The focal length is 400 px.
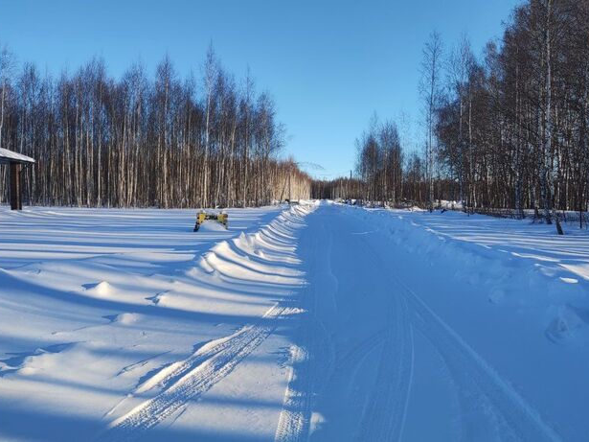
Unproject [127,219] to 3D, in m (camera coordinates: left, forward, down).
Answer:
(9.84, 23.51, -0.12)

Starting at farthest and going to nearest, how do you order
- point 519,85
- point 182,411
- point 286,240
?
1. point 519,85
2. point 286,240
3. point 182,411

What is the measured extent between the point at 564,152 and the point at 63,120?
47.6 metres

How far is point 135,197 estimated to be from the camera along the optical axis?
4453 cm

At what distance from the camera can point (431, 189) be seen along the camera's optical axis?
3065 cm

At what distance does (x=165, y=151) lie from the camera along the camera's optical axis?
132 ft

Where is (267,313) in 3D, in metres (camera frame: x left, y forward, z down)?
(0.41, 6.11, 1.41)

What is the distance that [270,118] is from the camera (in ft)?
167

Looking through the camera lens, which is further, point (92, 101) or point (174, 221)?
point (92, 101)

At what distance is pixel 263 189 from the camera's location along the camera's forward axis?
5701cm

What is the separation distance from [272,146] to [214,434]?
5275 cm

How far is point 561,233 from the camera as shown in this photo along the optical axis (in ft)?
50.4

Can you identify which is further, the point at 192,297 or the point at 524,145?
the point at 524,145

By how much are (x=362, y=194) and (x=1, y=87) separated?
177 ft

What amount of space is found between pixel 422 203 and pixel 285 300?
51.0 metres

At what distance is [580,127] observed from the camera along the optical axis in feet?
57.7

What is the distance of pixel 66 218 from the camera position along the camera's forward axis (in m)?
23.1

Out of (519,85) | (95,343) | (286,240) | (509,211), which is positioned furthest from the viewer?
(509,211)

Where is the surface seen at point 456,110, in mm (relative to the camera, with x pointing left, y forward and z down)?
(-13713, 33863, -9339)

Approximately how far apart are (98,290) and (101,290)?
45 millimetres

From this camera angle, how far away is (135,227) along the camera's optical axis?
17786 mm

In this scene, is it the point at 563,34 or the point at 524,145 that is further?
the point at 524,145

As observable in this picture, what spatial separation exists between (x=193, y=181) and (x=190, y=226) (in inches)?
1127
